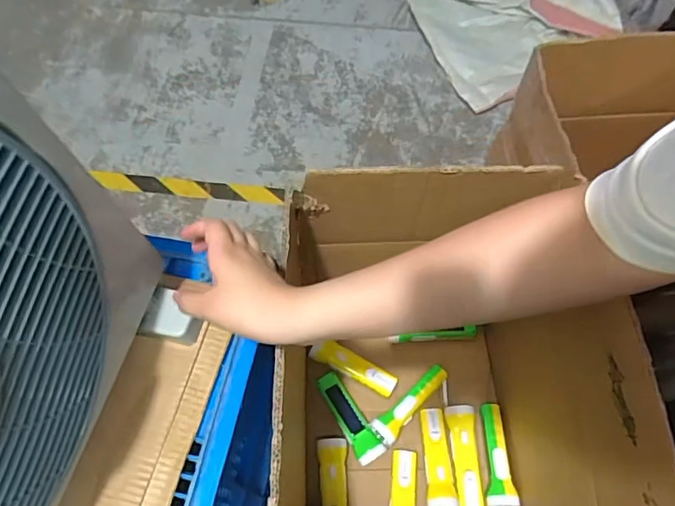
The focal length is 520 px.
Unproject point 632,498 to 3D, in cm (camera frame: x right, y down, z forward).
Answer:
(29.7, 24.7, 52.7)

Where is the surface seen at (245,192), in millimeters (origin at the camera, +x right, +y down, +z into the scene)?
(-213, -138, 1205)

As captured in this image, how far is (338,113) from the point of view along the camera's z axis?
1.32 meters

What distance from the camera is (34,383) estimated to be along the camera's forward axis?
33.4 cm

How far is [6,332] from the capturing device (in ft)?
1.00

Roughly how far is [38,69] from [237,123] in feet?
2.03

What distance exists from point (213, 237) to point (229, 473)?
0.29 meters

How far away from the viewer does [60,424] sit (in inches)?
14.44

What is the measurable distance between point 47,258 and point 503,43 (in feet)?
4.61

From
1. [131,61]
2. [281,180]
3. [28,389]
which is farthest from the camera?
[131,61]

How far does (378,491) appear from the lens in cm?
88.7

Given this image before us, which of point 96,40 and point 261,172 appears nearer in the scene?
point 261,172

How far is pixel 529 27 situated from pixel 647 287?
1.29m

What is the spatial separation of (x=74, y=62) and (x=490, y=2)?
114.6cm

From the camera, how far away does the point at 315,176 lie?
0.62 meters

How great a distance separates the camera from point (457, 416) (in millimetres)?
910

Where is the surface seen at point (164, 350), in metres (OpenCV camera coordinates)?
(-0.166, 0.093, 0.502)

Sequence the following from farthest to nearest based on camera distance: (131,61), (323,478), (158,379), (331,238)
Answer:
(131,61) > (323,478) > (331,238) > (158,379)

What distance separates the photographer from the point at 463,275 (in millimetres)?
380

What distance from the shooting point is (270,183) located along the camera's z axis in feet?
4.02

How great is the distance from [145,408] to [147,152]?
0.92 meters

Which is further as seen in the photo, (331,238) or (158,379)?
(331,238)

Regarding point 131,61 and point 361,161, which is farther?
point 131,61
